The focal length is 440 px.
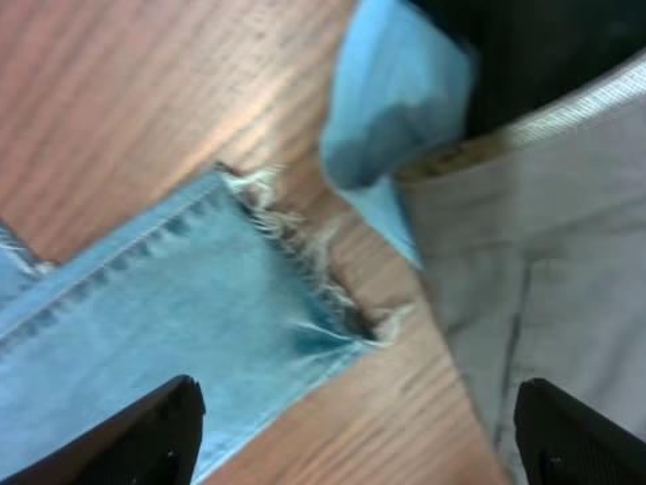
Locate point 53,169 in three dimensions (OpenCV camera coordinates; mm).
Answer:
(-123, -34, 209)

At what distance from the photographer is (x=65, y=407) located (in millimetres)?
258

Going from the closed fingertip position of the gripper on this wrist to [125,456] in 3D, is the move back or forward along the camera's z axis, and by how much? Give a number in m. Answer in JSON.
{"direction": "back", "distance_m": 0.027}

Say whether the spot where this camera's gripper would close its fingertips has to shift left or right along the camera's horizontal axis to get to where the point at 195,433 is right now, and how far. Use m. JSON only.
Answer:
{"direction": "left", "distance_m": 0.035}

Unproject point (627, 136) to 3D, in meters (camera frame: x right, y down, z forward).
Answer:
(0.121, -0.042, 0.163)

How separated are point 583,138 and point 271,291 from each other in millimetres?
158

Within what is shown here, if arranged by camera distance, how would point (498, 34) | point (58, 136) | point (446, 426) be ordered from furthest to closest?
point (446, 426)
point (58, 136)
point (498, 34)

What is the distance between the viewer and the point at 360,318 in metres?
0.231

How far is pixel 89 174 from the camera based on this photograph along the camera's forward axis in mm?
209

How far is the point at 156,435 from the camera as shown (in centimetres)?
7.8

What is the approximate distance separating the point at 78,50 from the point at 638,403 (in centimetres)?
31.3

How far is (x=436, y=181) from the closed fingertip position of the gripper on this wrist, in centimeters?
9.8

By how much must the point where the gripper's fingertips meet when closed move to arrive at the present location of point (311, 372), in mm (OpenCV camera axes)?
(-13, 38, 149)

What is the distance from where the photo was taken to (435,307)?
20.3cm

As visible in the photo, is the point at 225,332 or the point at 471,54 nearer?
the point at 471,54

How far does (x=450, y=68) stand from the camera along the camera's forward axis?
7.02 inches

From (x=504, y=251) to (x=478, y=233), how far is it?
0.048 feet

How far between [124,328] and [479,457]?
0.221 meters

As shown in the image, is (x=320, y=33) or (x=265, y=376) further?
(x=265, y=376)

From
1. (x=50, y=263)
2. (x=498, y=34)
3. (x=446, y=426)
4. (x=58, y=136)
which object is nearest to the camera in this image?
(x=498, y=34)

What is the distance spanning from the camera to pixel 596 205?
0.566 ft

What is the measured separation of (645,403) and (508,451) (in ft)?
0.250

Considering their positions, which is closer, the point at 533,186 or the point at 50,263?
the point at 533,186

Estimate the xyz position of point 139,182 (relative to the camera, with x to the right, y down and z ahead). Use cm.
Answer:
(-8.5, -2.8, 21.0)

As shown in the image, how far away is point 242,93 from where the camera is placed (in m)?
0.194

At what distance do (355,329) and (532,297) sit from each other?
91 mm

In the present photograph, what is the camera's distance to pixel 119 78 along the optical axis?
194 millimetres
